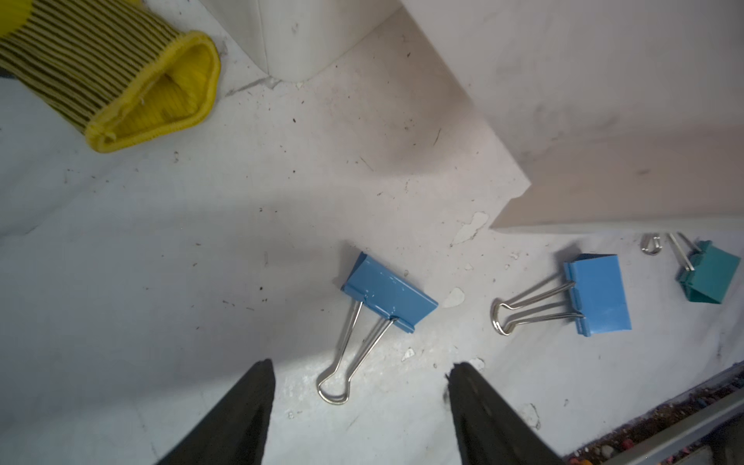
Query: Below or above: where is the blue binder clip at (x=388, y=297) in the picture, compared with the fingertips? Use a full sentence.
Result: The blue binder clip at (x=388, y=297) appears above the fingertips in the picture.
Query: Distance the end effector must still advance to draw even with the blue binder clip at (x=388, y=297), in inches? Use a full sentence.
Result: Depth-wise, along the approach, the blue binder clip at (x=388, y=297) lies in front of the fingers by 2.3 in.
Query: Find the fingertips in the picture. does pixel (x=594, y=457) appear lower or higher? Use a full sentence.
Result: Pixel (x=594, y=457) is lower in the picture.
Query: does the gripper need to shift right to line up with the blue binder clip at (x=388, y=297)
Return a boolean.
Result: true
